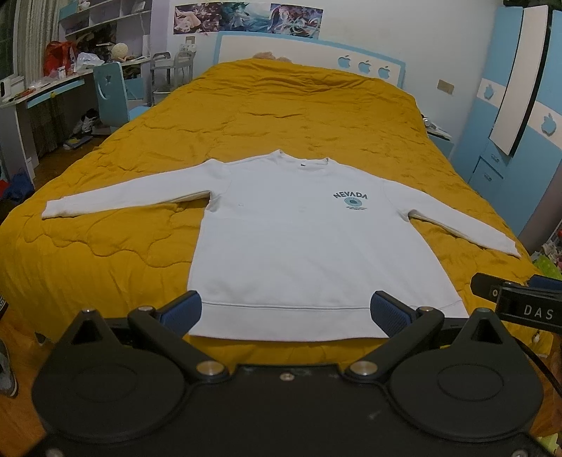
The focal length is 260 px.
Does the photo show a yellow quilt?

yep

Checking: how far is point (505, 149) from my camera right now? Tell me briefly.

Estimated at 140 cm.

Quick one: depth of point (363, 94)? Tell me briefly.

Approximately 159 cm.

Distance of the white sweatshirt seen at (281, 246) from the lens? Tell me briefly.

Looks like 47 cm.

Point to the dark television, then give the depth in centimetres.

No dark television in view, so I can't say.

